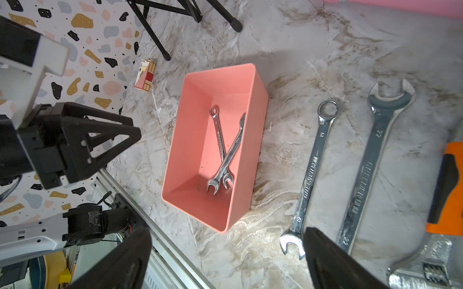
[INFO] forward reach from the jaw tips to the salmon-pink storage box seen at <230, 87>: 27.1 cm
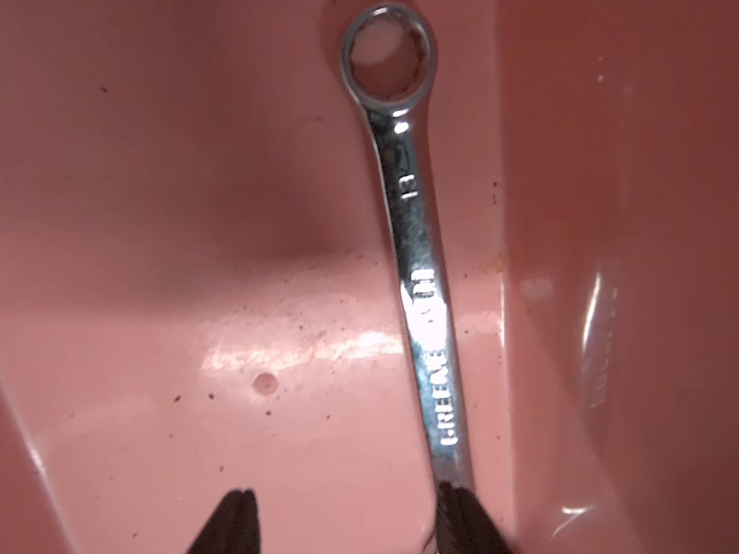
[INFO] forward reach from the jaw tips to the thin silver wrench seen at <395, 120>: 4.7 cm
